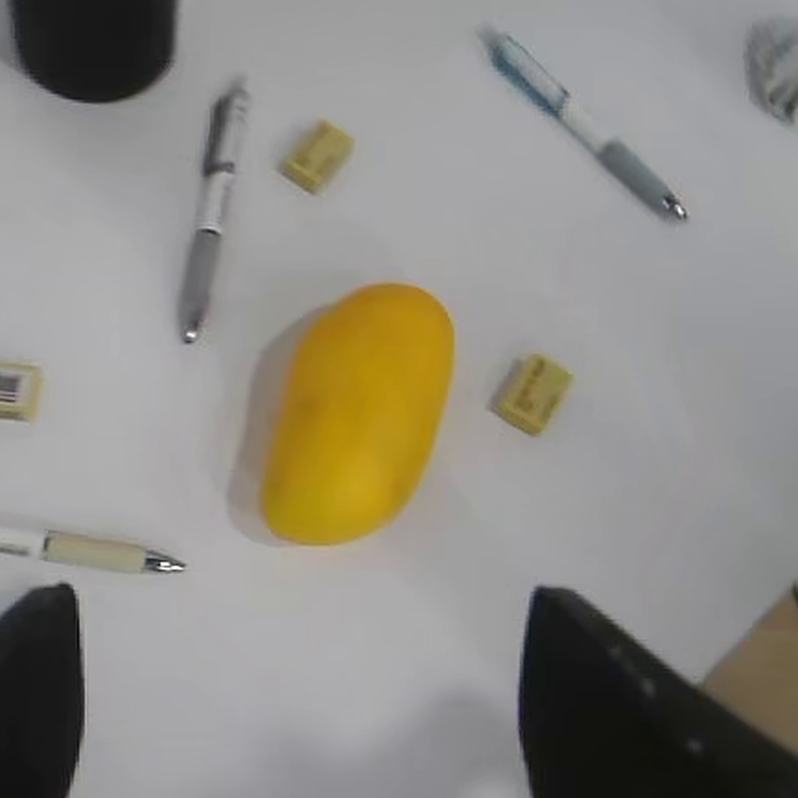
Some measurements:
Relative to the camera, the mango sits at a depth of 34 cm.
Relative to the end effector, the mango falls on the right.
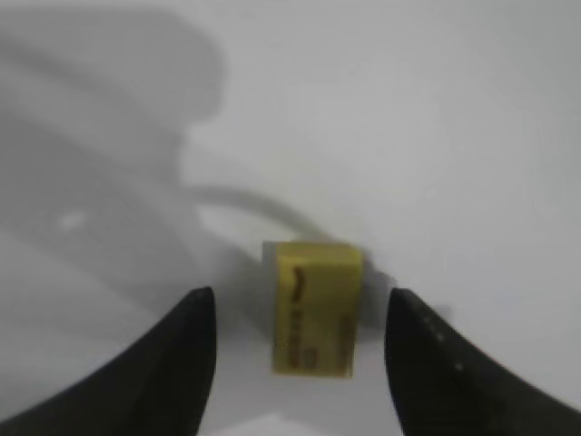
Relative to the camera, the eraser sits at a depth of 11 cm.
